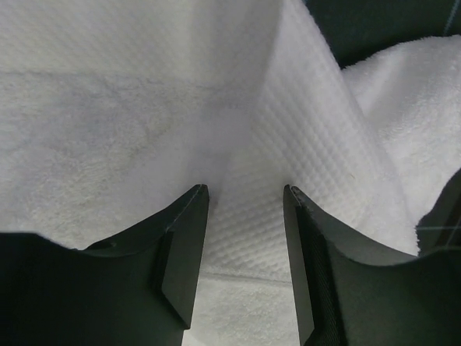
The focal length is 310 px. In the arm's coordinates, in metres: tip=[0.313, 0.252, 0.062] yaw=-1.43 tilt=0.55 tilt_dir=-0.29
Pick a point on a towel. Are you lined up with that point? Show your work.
Towel: pixel (154, 84)
Where the gripper would land: (244, 195)
Offset right in the image ≈ -0.039 m
Offset up in the image ≈ 0.049 m
Image right, in the arm's axes = (cos(yaw), sin(yaw)) = (cos(-1.43), sin(-1.43)) = (0.140, -0.990)
Image up, in the arm's axes = (-sin(yaw), cos(yaw)) = (0.990, 0.140)
Move = offset right * image right + offset up * image up = -0.039 * (0.140, -0.990) + 0.049 * (0.990, 0.140) = (0.043, 0.045) m
Target = tip + move = (0.313, 0.252) + (0.043, 0.045) = (0.356, 0.297) m
Length of the move = sqrt(0.043^2 + 0.045^2) = 0.062 m
Lined up (within 0.02 m)? 0.062 >= 0.02, so no
